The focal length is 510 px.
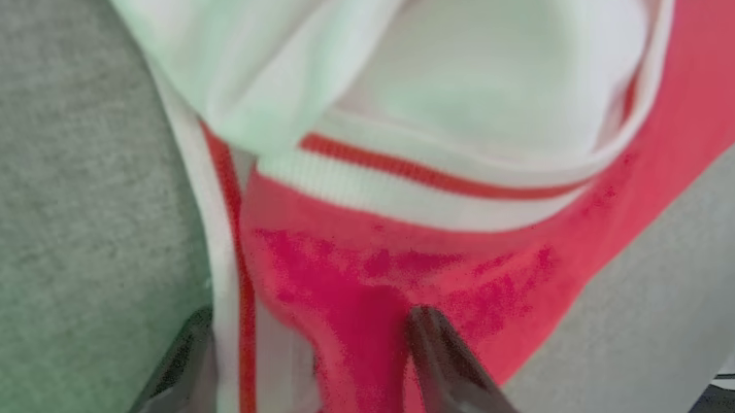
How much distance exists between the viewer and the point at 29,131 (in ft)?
0.244

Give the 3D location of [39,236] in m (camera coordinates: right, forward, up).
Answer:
(-0.052, 0.076, -0.005)

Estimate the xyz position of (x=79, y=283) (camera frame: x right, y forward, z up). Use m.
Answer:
(-0.047, 0.079, -0.013)

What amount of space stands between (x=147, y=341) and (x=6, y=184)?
35mm

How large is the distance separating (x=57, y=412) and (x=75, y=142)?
0.149 feet

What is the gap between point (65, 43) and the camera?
7.6 cm

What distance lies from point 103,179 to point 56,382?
0.035 m

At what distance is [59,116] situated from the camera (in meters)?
0.076

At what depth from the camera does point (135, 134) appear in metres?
0.083

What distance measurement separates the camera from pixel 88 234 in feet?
0.261

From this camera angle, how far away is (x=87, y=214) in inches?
3.13

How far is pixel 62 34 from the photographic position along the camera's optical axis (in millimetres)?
76

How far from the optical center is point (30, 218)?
7.5 centimetres

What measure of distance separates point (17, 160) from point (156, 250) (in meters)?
0.025

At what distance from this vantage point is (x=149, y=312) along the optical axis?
0.281 feet

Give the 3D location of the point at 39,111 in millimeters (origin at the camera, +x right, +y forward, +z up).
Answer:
(-50, 75, 15)
